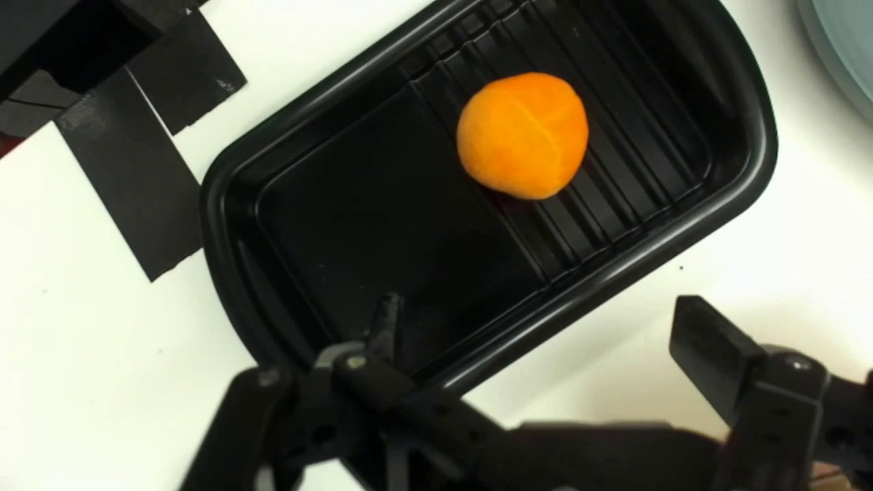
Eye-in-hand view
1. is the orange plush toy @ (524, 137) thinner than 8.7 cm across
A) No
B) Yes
B
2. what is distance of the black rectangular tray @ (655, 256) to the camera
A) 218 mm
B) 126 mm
A
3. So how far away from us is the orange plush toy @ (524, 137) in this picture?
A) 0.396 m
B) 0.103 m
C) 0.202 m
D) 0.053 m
C
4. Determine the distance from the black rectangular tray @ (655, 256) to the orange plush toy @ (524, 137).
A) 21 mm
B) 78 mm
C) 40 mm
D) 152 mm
B
